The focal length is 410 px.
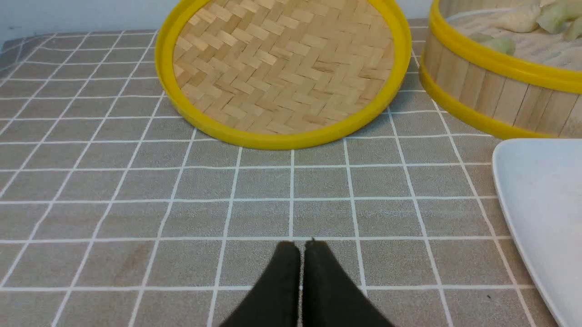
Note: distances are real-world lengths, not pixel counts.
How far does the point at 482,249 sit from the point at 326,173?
0.433 feet

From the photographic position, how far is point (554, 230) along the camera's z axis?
0.946 ft

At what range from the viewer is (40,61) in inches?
20.64

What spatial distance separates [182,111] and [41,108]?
17.1cm

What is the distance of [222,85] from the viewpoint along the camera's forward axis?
431 mm

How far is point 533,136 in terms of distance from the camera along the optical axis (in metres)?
0.360

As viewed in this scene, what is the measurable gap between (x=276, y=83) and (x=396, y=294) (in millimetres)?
261

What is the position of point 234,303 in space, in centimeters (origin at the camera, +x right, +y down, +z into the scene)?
(-3.7, 8.6, 26.2)

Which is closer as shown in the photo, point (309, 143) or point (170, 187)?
point (170, 187)

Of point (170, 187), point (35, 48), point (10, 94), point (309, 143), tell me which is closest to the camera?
point (170, 187)

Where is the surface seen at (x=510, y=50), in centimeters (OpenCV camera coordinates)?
(23.1, -12.6, 43.8)

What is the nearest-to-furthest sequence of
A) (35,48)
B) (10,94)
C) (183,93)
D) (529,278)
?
(529,278) < (183,93) < (10,94) < (35,48)

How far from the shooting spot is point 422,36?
544 millimetres

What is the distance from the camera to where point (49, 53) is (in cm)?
53.9

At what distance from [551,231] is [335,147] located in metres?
0.178

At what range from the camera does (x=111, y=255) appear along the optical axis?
0.294 m

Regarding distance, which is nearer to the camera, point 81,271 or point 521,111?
point 81,271

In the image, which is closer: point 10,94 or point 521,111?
point 521,111

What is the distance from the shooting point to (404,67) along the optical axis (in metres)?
0.412

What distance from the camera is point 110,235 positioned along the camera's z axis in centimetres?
30.7

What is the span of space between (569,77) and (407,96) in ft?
0.492

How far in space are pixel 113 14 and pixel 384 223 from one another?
19.71 inches

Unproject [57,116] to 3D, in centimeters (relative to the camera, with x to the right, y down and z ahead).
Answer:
(-24.5, -5.4, 42.9)
